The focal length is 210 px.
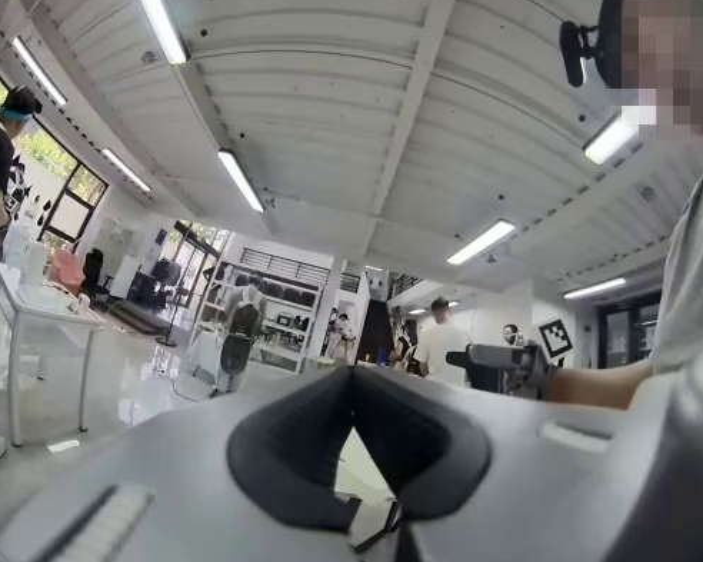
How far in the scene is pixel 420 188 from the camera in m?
2.26

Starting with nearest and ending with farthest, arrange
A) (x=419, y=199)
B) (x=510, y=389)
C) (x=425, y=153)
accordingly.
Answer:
(x=510, y=389) → (x=425, y=153) → (x=419, y=199)

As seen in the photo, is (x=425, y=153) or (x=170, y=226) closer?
(x=425, y=153)

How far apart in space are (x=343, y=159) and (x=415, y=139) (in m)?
0.80

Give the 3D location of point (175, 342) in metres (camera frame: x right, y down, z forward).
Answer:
(-3.495, 1.297, 3.519)

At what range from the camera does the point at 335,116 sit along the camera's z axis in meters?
1.60

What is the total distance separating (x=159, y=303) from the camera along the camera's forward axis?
4451 millimetres

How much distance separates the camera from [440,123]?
4.714 ft

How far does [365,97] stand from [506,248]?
2.75 m

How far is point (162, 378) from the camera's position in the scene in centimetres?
202.0

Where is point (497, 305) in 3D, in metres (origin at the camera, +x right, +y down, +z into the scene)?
(3.232, 0.581, 4.281)

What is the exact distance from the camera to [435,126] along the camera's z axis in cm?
148.0

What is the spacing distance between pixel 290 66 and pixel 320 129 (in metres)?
0.65

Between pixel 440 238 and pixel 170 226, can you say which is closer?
pixel 440 238

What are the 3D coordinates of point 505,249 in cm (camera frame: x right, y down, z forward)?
(226.1, -42.7, 277.8)

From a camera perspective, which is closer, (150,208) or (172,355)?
(172,355)

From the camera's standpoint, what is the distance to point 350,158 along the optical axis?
2067 mm

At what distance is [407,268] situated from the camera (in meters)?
4.26

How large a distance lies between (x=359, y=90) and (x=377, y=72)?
22.1 cm

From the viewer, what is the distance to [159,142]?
204.8cm

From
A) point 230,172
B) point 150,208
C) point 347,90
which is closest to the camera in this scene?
point 347,90

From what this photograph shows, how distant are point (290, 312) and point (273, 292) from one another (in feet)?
1.51

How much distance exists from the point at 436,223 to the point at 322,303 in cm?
240.6
